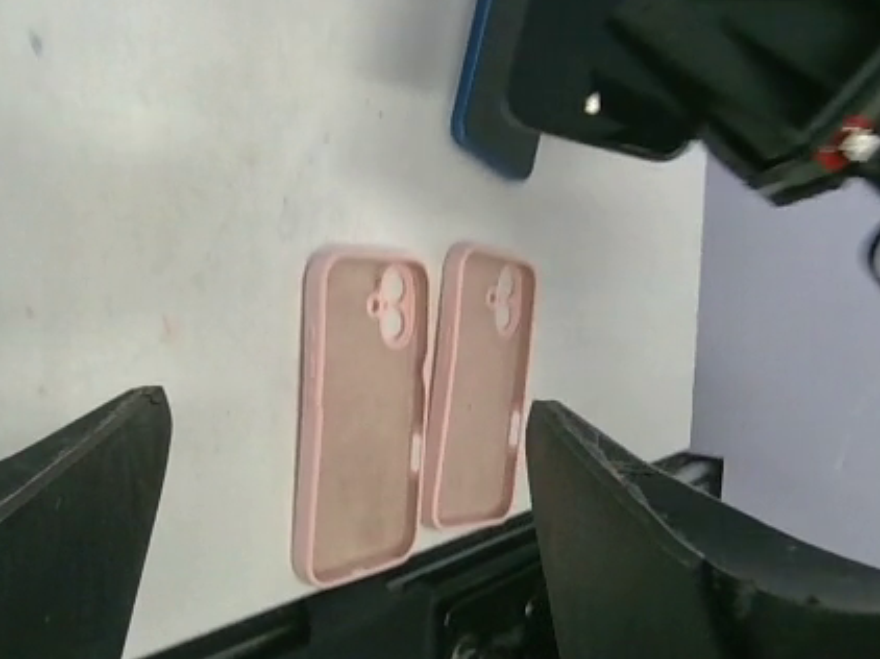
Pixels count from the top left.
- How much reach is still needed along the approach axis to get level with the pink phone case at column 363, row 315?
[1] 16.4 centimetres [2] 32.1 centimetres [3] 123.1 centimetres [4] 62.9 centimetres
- 1
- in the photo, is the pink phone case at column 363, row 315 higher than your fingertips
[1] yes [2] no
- 1
